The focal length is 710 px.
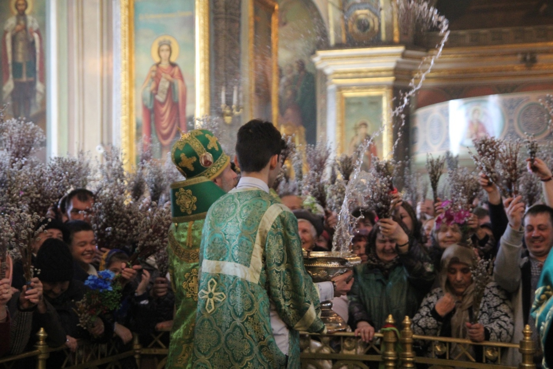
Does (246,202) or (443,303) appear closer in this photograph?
(246,202)

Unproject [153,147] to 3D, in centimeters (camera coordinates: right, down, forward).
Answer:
(-179, -54, 1029)

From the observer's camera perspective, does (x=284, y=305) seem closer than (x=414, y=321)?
Yes

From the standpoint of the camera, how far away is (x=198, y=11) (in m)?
10.3

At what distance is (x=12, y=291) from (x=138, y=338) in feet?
4.05

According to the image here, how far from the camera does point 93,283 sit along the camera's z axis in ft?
12.4

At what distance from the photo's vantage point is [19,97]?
1060 centimetres

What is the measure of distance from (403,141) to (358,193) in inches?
77.7

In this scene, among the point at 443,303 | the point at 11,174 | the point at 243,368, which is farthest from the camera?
the point at 11,174

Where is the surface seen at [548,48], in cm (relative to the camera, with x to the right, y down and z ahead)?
(371, -186, 964)

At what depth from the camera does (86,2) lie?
10828 mm

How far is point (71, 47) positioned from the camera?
10.8 m

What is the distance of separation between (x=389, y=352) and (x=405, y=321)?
0.21 m

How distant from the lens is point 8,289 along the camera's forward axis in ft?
10.3

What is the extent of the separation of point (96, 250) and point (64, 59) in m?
6.48

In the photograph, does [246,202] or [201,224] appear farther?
[201,224]

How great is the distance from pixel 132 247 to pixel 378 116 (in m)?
5.60

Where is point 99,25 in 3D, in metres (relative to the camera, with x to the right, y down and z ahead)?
(-2.70, -2.42, 10.80)

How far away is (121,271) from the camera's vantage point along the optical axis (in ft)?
13.6

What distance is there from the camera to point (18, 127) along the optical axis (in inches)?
312

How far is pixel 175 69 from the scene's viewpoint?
34.1 ft

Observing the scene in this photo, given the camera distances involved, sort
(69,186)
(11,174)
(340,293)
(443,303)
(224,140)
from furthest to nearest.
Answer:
1. (224,140)
2. (69,186)
3. (11,174)
4. (443,303)
5. (340,293)

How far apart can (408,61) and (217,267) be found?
25.4 feet
